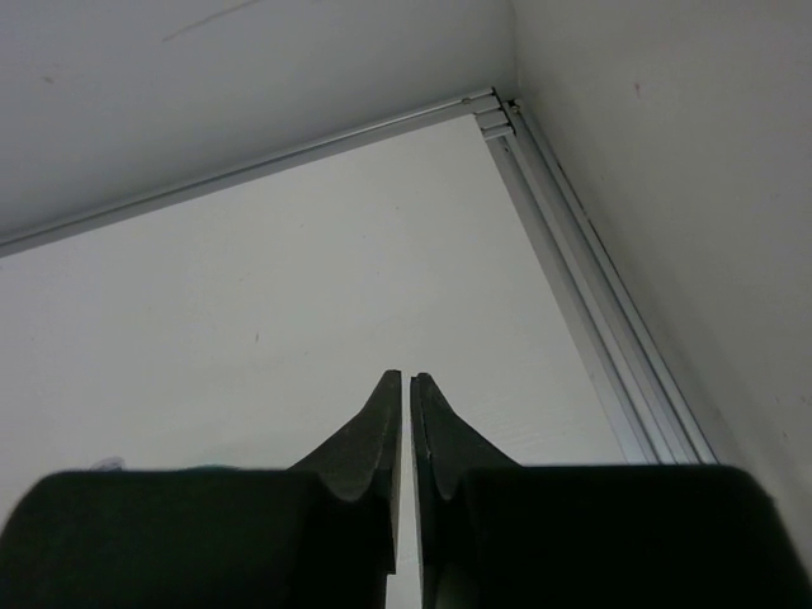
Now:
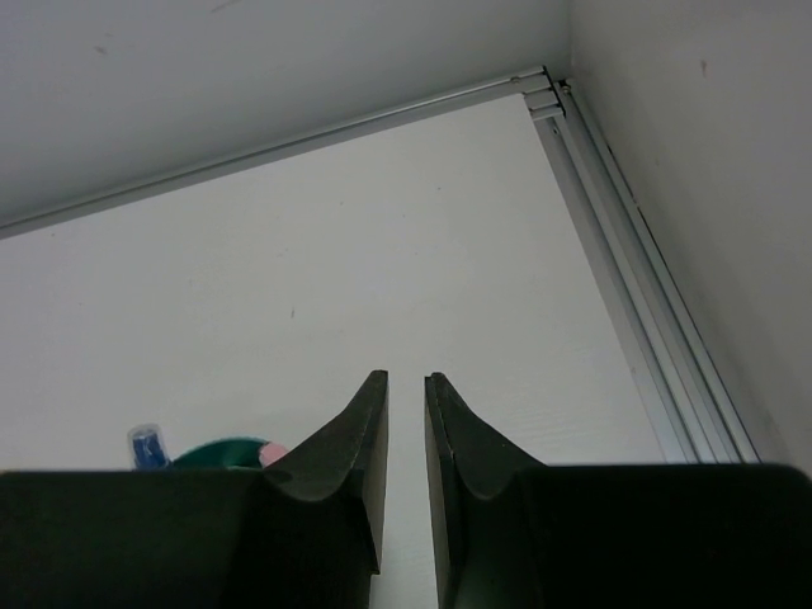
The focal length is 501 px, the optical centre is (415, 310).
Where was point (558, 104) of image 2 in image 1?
[508, 123]
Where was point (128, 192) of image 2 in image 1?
[84, 221]
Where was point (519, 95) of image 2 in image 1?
[471, 116]
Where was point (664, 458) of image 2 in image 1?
[625, 459]
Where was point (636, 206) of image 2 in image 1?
[587, 218]
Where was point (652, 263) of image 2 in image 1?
[605, 272]
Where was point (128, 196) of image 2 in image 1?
[84, 225]
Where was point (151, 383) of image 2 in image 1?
[115, 416]
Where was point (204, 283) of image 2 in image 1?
[167, 311]
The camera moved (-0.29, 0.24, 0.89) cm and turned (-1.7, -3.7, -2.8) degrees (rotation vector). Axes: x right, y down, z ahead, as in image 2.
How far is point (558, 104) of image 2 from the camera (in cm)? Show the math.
Match in image 1: (508, 123)
Lens distortion: small
With the camera's turn undone = (508, 123) rotated by (1.7, 3.7, 2.8) degrees = (553, 109)
Parallax in x = 553 - 558 = -5 px, too small to triangulate
Estimated depth ≈ 55.0 cm
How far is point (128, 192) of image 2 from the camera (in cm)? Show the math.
Match in image 1: (84, 221)
Lens distortion: small
With the camera's turn undone = (84, 221) rotated by (1.7, 3.7, 2.8) degrees = (132, 195)
Parallax in x = 132 - 128 = 4 px, too small to triangulate
Estimated depth ≈ 64.2 cm
